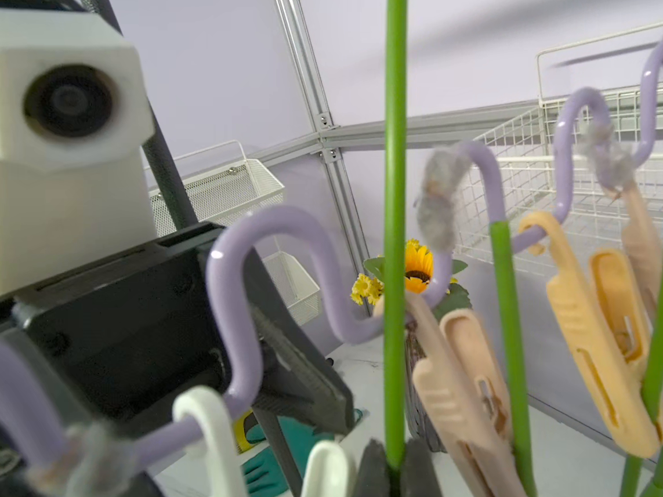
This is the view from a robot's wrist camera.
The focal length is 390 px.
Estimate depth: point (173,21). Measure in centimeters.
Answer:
64.3 cm
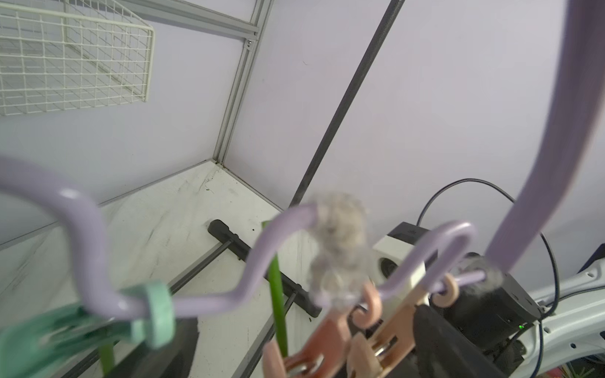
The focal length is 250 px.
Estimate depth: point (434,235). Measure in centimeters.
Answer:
10.8 cm
